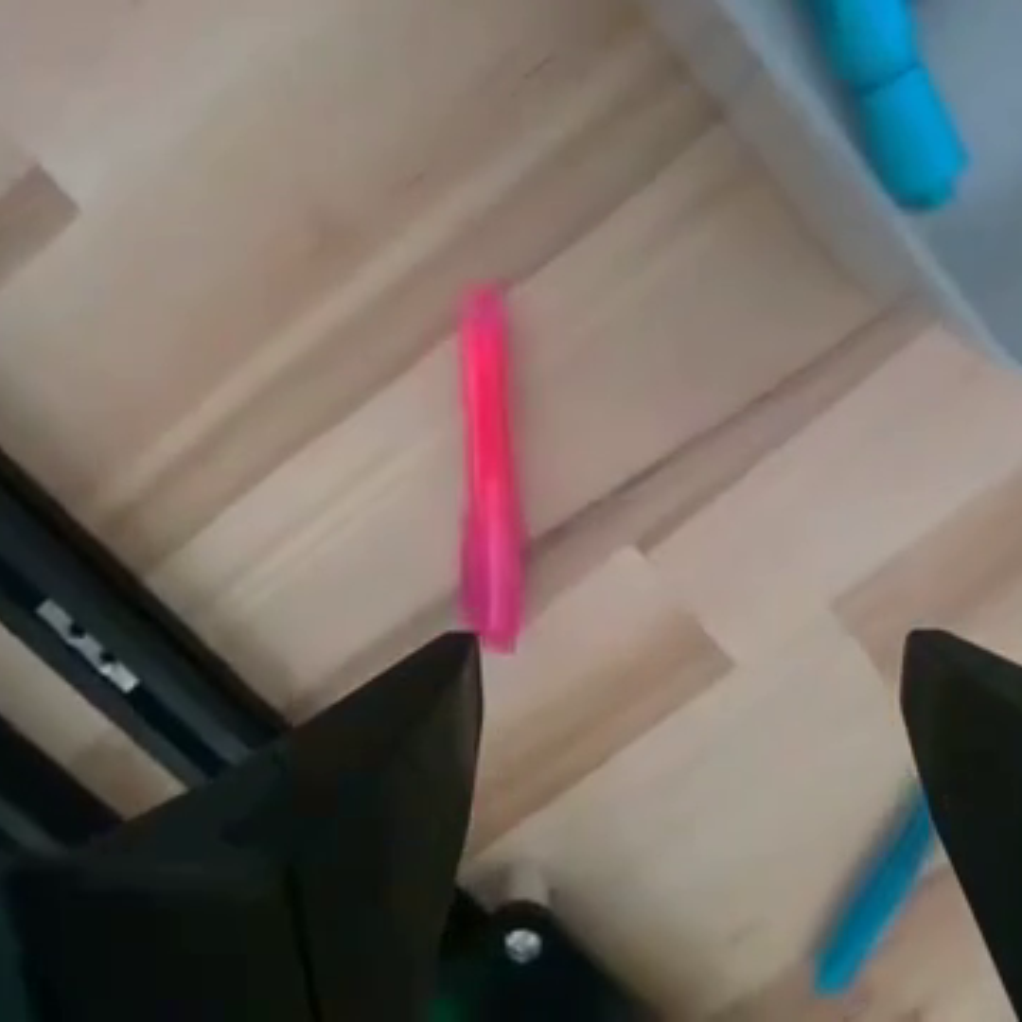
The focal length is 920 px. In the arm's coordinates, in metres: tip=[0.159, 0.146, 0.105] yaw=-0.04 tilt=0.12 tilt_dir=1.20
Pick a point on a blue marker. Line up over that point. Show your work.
Blue marker: at (915, 154)
Spot straight below the gripper: (641, 478)
Offset right in the picture ≈ 0.057 m
Offset up in the picture ≈ 0.074 m
Picture right, in the arm's axes = (cos(yaw), sin(yaw)) = (cos(-0.04), sin(-0.04)) = (0.999, -0.040)
Picture up, in the arm's axes = (-sin(yaw), cos(yaw)) = (0.040, 0.999)
Move = offset right × picture right + offset up × picture up = 0.057 × (0.999, -0.040) + 0.074 × (0.040, 0.999) = (0.060, 0.072) m
New position = tip + move = (0.159, 0.146) + (0.060, 0.072) = (0.219, 0.218) m
Length of the move = √(0.060² + 0.072²) = 0.094 m
Lined up already (within 0.02 m)? 0.094 ≥ 0.02, so no
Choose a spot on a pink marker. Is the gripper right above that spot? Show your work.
Pink marker: at (492, 509)
Spot straight below the gripper: (641, 478)
Offset right in the picture ≈ -0.037 m
Offset up in the picture ≈ -0.005 m
Picture right, in the arm's axes = (cos(yaw), sin(yaw)) = (cos(-0.04), sin(-0.04)) = (0.999, -0.040)
Picture up, in the arm's axes = (-sin(yaw), cos(yaw)) = (0.040, 0.999)
Move = offset right × picture right + offset up × picture up = -0.037 × (0.999, -0.040) + (-0.005) × (0.040, 0.999) = (-0.037, -0.004) m
New position = tip + move = (0.159, 0.146) + (-0.037, -0.004) = (0.122, 0.142) m
Length of the move = √((-0.037)² + (-0.004)²) = 0.037 m
Lined up (within 0.02 m)? 0.037 ≥ 0.02, so no
